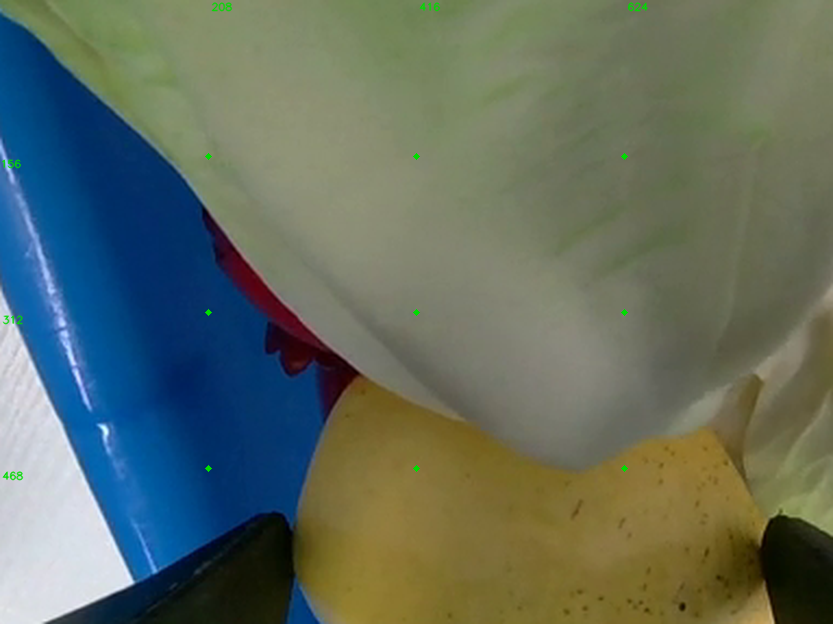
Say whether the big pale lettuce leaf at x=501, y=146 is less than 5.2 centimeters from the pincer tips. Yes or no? no
